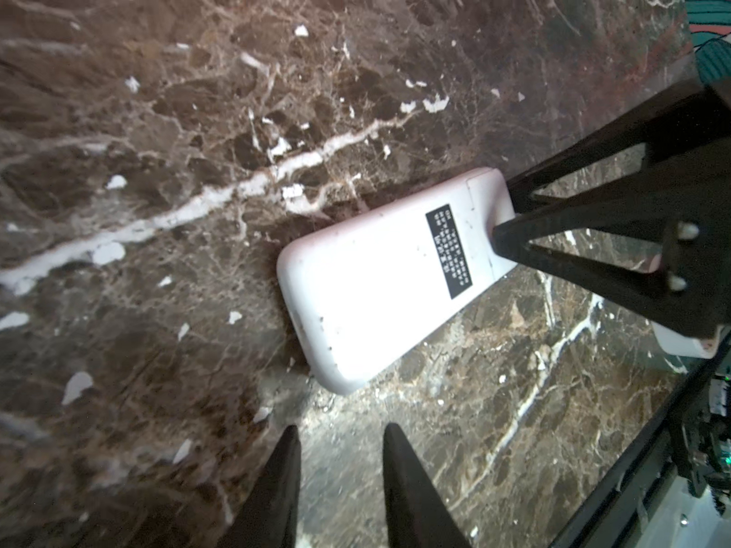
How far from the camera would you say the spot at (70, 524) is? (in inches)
~3.1 inches
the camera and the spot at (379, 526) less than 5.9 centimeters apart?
no
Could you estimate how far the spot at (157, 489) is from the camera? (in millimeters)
~90 millimeters
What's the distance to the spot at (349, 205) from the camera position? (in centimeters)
~13.5 centimeters
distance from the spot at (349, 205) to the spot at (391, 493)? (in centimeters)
~9.8 centimeters
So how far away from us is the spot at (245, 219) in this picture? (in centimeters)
~10.9 centimeters
